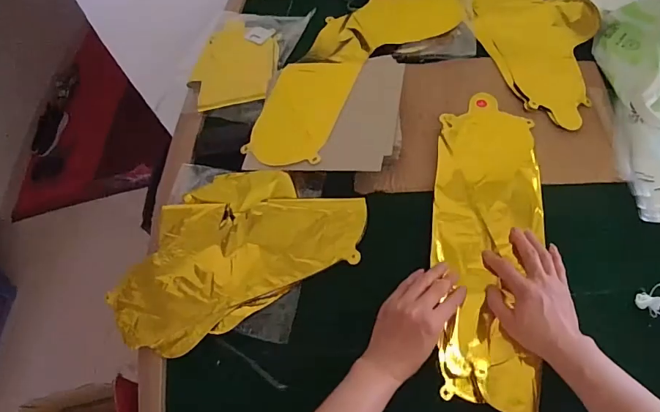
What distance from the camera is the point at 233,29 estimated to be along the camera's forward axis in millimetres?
818

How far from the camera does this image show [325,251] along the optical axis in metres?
0.553

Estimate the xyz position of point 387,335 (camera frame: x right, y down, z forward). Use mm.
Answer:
(57, 133, 448)

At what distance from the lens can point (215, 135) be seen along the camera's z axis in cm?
134.2

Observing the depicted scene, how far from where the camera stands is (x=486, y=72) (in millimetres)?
648

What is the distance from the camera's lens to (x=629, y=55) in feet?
1.789

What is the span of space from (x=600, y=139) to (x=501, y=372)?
0.364m

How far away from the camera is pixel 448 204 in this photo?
551mm

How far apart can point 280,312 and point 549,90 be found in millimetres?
496

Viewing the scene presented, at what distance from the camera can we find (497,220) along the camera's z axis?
0.531 meters

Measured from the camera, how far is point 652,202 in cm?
48.1

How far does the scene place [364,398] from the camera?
0.421 meters

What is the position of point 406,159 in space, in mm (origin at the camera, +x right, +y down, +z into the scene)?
(101, -64, 603)

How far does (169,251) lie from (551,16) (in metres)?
0.710

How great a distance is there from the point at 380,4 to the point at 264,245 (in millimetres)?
485

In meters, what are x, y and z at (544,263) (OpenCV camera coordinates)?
(0.241, 0.063, 0.466)
